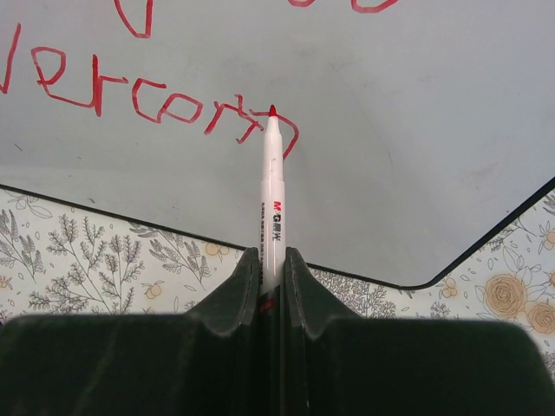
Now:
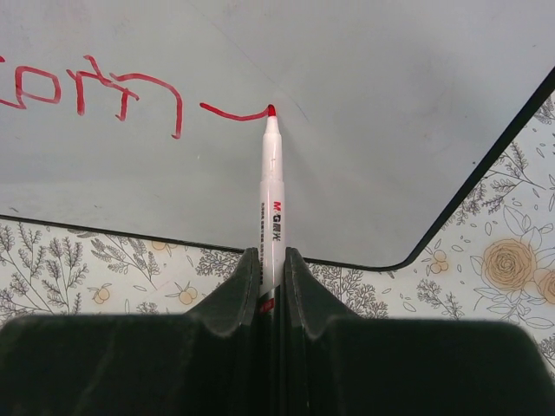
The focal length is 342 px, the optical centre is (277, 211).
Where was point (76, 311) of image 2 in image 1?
[127, 304]
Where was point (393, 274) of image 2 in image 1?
[411, 294]
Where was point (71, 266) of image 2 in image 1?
[128, 262]
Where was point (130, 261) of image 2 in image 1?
[184, 262]
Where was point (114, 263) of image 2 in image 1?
[168, 262]
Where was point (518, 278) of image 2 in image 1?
[512, 308]
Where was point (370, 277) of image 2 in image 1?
[392, 295]
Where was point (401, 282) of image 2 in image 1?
[417, 303]
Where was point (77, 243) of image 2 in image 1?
[137, 241]
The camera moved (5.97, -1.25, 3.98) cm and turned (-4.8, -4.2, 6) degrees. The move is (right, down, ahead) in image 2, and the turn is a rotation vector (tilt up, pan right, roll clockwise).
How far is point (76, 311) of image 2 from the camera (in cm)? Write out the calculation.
Match in image 1: (127, 304)
Lens distortion: small
Without the rotation = (127, 304) rotated by (4.8, 4.2, -6) degrees = (167, 285)
Shift in x = 167 - 76 = 91 px
Pixels from centre = 167 - 277 = -110 px
Depth = (focal length × move right - pixels from centre × move ahead) / shift = (342 × 5.97 - (-110) × 3.98) / 91 = (2041.74 - (-437.8)) / 91 = 2479.54 / 91 = 27.2 cm
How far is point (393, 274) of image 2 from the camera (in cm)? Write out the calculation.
Match in image 1: (411, 294)
Lens distortion: small
Without the rotation = (411, 294) rotated by (4.8, 4.2, -6) degrees = (445, 251)
Shift in x = 445 - 393 = 52 px
Pixels from centre = 445 - 277 = 168 px
Depth = (focal length × move right - pixels from centre × move ahead) / shift = (342 × 5.97 - 168 × 3.98) / 52 = (2041.74 - 668.64) / 52 = 1373.1 / 52 = 26.4 cm
